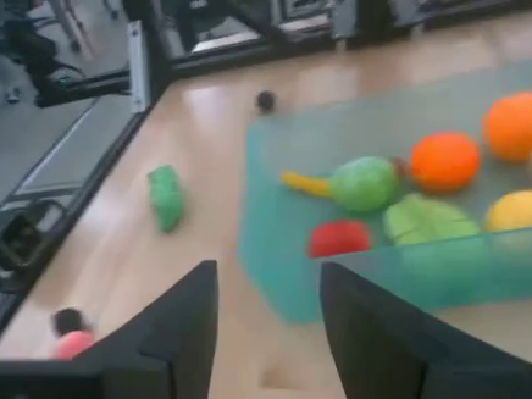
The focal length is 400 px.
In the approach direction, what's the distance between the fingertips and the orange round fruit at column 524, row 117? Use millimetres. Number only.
212
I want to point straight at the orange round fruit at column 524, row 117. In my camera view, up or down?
up
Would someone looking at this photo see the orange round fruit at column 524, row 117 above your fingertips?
yes
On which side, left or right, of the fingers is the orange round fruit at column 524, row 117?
right
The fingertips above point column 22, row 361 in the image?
yes
